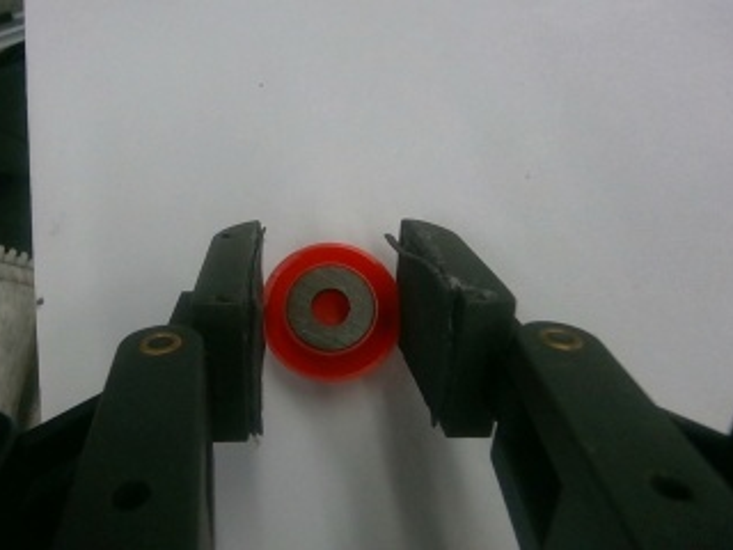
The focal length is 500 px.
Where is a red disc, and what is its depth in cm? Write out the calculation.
Pixel: (324, 363)
Edge pixels: (330, 244), (330, 381)
Size in pixels = 381 - 244 = 137 px
Actual size ≈ 2.6 cm
Depth = focal length × actual size / size in pixels = 500 × 2.6 / 137 = 9.5 cm
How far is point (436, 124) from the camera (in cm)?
12.6
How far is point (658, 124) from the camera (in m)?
0.118
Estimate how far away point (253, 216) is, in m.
0.124
